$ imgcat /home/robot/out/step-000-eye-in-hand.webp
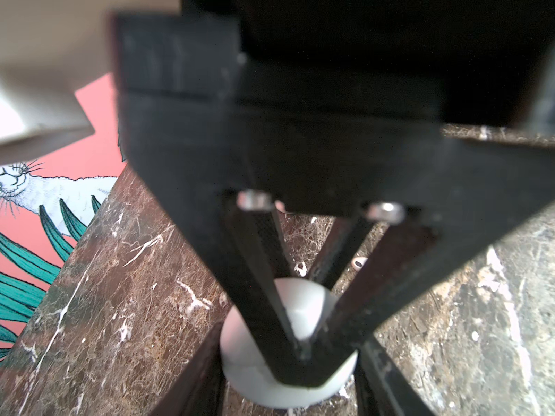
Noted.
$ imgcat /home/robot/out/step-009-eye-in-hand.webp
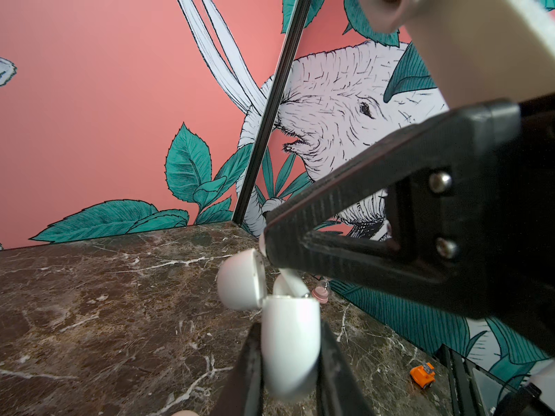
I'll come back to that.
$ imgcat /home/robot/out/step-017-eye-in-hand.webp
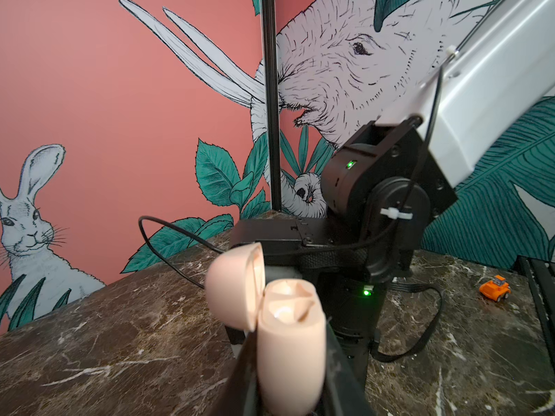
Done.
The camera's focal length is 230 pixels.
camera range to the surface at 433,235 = 62.7 centimetres.
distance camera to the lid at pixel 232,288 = 7.0 centimetres.
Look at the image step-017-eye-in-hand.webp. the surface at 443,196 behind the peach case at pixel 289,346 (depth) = 7.4 centimetres.
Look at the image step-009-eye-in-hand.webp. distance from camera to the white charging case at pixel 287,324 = 7.5 centimetres.
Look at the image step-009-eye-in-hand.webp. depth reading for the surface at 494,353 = 53.4 centimetres.
